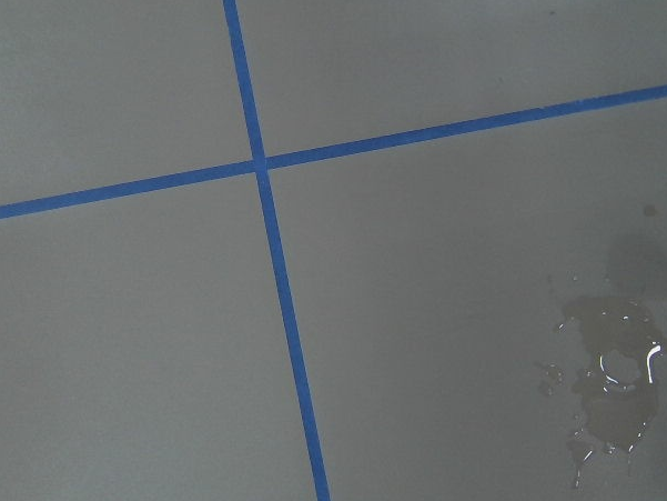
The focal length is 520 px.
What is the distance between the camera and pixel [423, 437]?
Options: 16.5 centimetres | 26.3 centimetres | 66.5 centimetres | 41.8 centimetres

41.8 centimetres

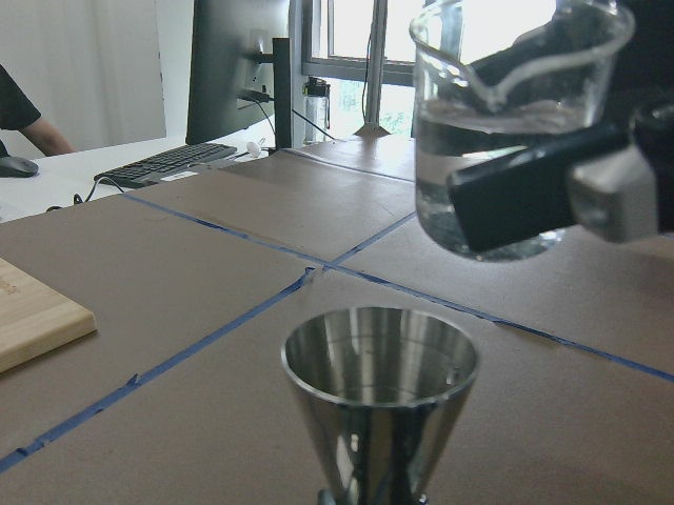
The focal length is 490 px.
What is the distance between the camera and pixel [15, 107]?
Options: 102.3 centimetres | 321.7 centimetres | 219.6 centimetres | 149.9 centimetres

149.9 centimetres

